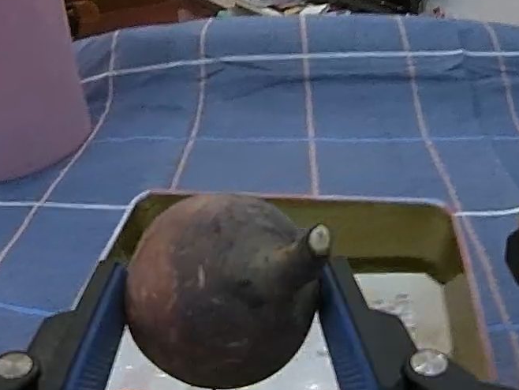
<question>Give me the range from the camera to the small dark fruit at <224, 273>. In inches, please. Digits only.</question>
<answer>3.8</answer>
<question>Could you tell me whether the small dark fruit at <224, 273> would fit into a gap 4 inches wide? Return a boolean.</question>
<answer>True</answer>
